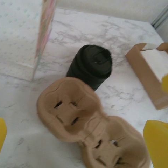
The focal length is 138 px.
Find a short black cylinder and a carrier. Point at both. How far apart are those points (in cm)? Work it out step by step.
Short black cylinder: pixel (91, 64), depth ≈ 27.5 cm
Carrier: pixel (77, 115), depth ≈ 27.8 cm
Offset in the image plane ≈ 10.6 cm
Depth offset = 27.8 - 27.5 = 0.3 cm
Straight-line distance = √(offset in the image plane² + depth offset²) = √(10.6² + 0.3²) = 10.6 cm
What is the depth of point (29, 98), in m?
0.292
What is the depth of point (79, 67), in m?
0.289
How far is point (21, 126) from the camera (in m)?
0.259
